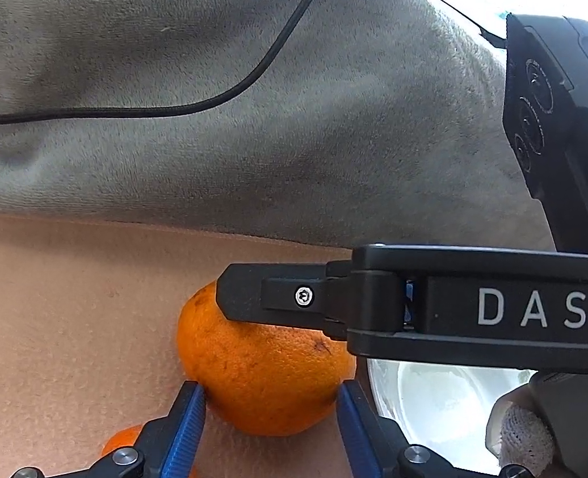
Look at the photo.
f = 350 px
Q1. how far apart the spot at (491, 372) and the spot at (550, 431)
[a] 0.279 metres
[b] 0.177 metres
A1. [b] 0.177 metres

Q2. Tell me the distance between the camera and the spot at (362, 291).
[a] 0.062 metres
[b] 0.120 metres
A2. [a] 0.062 metres

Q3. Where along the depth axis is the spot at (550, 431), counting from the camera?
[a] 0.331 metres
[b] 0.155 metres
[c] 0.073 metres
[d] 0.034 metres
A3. [c] 0.073 metres

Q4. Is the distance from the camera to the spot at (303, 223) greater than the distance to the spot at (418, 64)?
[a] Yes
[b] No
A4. [a] Yes

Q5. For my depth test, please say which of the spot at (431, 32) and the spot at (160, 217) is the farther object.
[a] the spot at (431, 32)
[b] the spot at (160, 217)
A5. [b] the spot at (160, 217)

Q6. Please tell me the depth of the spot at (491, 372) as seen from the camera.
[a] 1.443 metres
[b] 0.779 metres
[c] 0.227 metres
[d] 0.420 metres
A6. [c] 0.227 metres

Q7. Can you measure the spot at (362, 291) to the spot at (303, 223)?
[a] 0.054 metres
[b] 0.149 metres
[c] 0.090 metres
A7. [b] 0.149 metres

